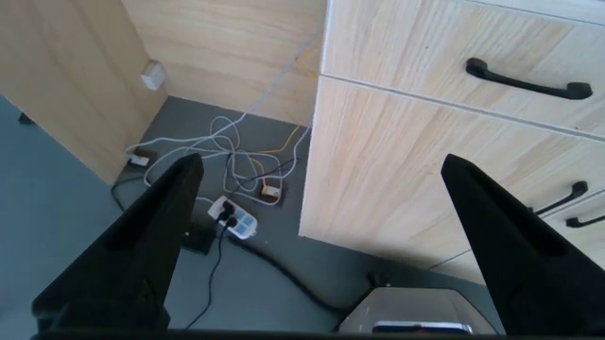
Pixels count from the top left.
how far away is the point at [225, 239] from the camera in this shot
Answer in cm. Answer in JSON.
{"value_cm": 99.6}
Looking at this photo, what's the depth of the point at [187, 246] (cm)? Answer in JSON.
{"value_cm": 95.1}
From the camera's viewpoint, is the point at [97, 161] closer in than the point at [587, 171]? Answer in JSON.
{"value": false}
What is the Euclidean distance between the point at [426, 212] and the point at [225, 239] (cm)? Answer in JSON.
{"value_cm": 62.2}
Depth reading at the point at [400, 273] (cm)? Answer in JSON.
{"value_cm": 98.4}
